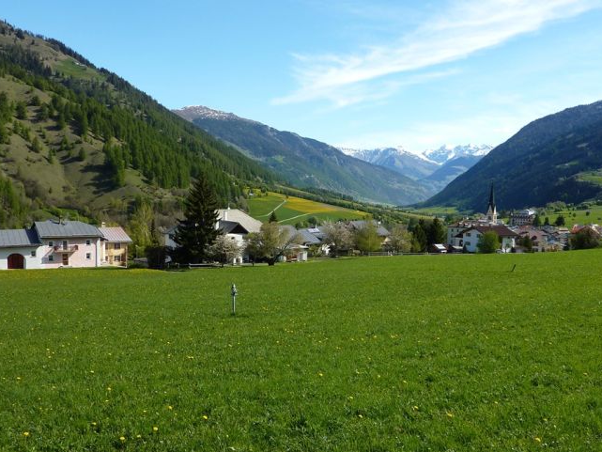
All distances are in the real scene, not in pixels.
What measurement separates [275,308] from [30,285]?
1263 inches

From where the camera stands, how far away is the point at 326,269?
191 ft

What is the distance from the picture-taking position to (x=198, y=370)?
13444 mm

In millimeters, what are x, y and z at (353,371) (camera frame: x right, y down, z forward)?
(1490, 4144, 13000)

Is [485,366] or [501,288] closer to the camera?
[485,366]

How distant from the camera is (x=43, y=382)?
12.7 m

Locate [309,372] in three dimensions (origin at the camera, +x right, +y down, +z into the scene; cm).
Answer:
(24, 419, 1304)

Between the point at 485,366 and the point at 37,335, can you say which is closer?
the point at 485,366

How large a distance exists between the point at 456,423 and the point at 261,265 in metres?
69.6

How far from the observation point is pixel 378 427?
9.34 m

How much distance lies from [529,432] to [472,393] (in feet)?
6.98

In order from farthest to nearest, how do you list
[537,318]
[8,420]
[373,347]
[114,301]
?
[114,301]
[537,318]
[373,347]
[8,420]

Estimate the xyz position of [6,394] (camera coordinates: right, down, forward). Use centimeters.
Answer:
(-773, 441, 1185)

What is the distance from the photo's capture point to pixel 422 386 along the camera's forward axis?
38.0 feet

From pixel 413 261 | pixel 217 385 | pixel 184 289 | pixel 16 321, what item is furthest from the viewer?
pixel 413 261

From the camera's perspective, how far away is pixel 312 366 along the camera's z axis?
44.9ft

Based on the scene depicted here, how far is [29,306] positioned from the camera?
29.3 meters

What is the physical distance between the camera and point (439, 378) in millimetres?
12277

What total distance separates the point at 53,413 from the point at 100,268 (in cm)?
7290

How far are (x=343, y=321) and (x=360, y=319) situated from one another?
2.72 feet

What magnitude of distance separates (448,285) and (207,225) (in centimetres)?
4998

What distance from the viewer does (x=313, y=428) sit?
30.8ft

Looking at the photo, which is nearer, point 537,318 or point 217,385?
point 217,385
